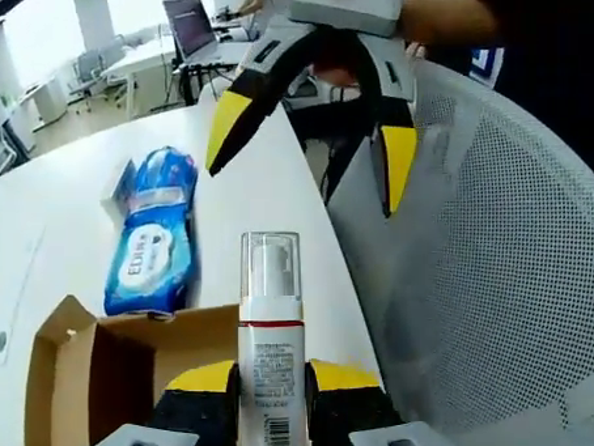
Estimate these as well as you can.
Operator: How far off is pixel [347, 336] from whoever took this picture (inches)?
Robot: 11.7 in
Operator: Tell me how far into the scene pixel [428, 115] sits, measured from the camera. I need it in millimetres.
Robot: 272 mm
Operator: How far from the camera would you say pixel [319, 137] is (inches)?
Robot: 43.3 in
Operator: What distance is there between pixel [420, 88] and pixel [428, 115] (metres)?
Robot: 0.040 m
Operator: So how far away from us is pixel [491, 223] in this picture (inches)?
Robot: 7.9 in
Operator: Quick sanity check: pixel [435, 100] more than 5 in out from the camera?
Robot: yep
